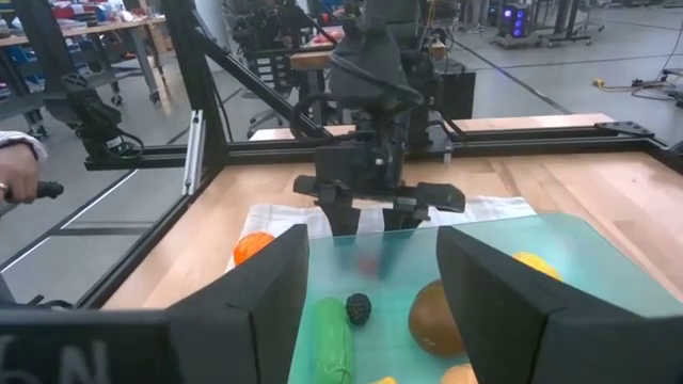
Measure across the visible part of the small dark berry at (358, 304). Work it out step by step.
Physical size ≈ 2.7 cm
Opposite edges: (358, 293), (358, 325)
Size in the image = 325 - 293 = 32 px
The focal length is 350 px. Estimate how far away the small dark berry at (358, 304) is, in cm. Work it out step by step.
Depth = focal length × physical size / size in the image = 350 × 2.7 / 32 = 29.5 cm
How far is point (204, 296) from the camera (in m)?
0.06
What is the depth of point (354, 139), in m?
0.37
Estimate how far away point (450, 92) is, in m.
2.28
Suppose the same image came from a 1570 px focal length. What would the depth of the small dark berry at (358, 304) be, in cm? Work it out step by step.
Depth = focal length × physical size / size in the image = 1570 × 2.7 / 32 = 132.5 cm
